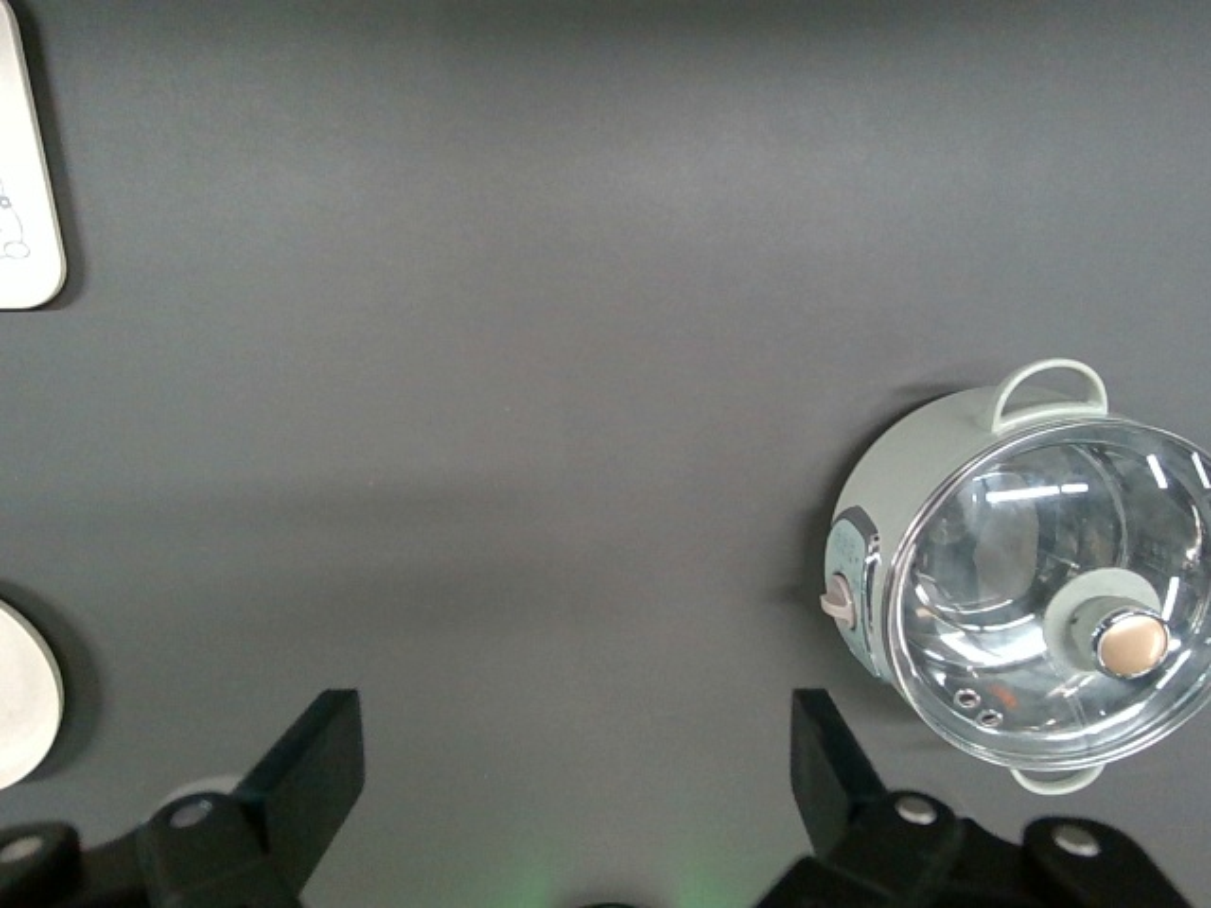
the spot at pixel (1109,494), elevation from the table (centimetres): 7.5
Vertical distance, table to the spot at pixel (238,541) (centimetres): 0.0
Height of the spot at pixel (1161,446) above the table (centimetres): 10.4
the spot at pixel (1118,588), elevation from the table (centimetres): 15.8
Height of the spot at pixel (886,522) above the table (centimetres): 9.2
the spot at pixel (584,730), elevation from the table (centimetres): 0.0
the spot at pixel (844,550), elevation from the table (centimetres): 6.7
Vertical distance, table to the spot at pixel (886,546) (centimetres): 10.6
